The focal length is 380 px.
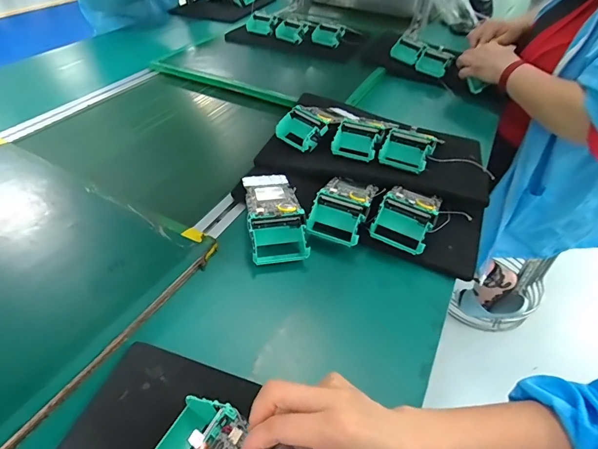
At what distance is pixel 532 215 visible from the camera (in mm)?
927

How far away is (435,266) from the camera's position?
481 mm

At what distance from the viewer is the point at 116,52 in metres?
1.310

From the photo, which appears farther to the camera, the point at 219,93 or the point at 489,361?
the point at 489,361

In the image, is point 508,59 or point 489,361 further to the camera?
point 489,361

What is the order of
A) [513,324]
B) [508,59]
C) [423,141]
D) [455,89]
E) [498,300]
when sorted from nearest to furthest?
[423,141] → [508,59] → [455,89] → [498,300] → [513,324]

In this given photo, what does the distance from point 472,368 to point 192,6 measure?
166.6 centimetres

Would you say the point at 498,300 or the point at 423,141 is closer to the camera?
the point at 423,141

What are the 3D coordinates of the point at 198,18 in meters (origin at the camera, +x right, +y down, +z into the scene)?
(-0.358, -0.736, 1.356)

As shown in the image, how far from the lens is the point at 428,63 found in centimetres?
93.1

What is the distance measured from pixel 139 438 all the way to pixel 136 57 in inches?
51.99

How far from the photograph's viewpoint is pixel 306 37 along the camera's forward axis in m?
1.021

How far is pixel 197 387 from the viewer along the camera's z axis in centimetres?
35.3

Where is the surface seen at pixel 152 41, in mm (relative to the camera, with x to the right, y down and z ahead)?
(-512, -640, 1327)

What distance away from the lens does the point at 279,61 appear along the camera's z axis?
3.543 ft

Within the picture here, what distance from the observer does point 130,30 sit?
52.83 inches

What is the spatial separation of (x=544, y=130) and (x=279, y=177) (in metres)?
0.584

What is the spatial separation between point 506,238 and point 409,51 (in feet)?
1.760

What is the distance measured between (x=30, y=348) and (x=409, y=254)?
757 millimetres

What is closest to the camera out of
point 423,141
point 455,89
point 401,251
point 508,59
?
point 401,251

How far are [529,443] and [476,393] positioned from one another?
1.272m

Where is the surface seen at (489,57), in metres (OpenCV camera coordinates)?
(0.411, -0.360, 0.820)

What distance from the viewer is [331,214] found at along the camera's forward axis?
1.690ft
